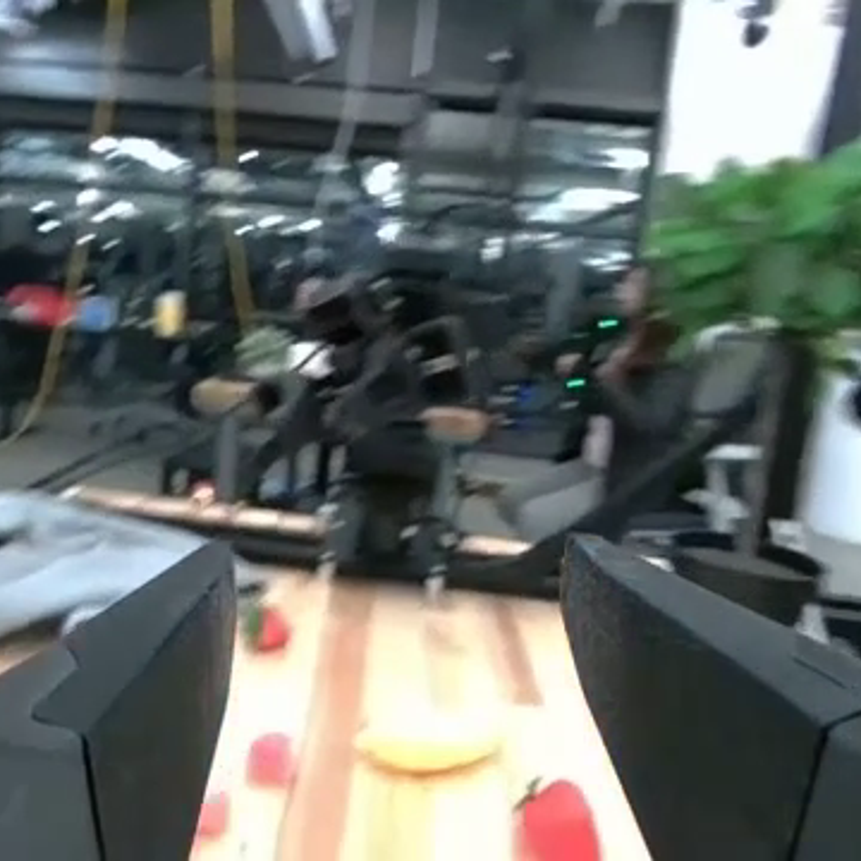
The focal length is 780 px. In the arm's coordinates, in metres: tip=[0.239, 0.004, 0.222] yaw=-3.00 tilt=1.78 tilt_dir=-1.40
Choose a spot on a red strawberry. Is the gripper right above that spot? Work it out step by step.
Red strawberry: pixel (558, 826)
Spot straight below the gripper: below the image
Error right in the image: about 0.138 m
Error up in the image: about 0.260 m
Image right, in the arm's axes = (cos(yaw), sin(yaw)) = (cos(-3.00), sin(-3.00)) = (-0.990, -0.141)
Image up, in the arm's axes = (-sin(yaw), cos(yaw)) = (0.141, -0.990)
Move = error right * image right + error up * image up = 0.138 * (-0.990, -0.141) + 0.260 * (0.141, -0.990) = (-0.100, -0.277) m
New position = tip + move = (0.239, 0.004) + (-0.100, -0.277) = (0.139, -0.273) m
Distance to move = sqrt((-0.100)^2 + (-0.277)^2) = 0.294 m
Lined up (within 0.02 m)? 0.294 >= 0.02, so no
